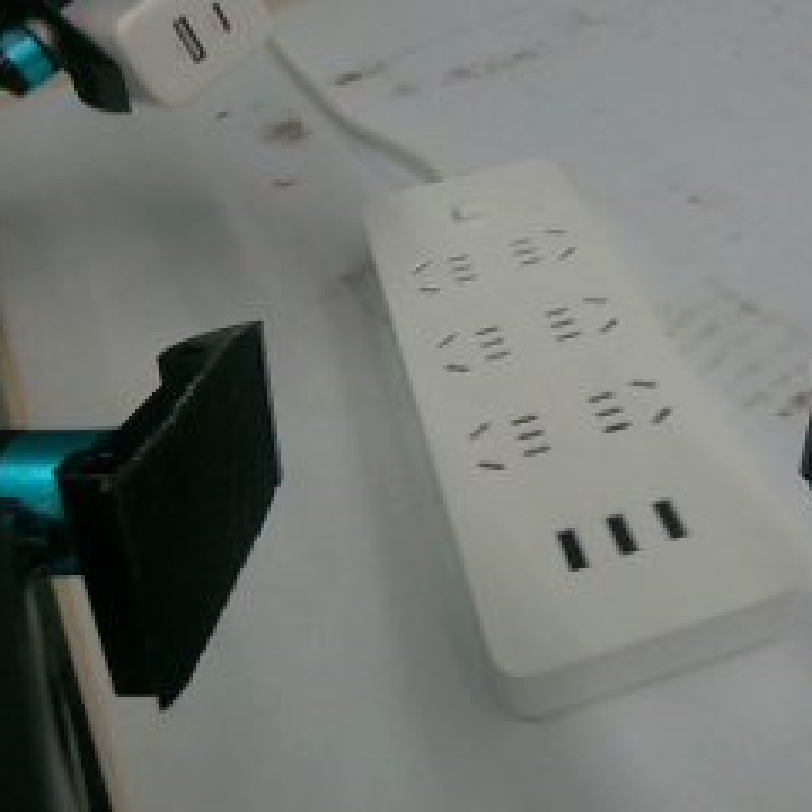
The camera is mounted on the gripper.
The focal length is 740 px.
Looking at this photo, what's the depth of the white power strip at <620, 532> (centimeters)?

Roughly 19.7 centimeters from the viewpoint.

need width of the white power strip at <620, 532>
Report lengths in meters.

Looks like 0.084 meters.

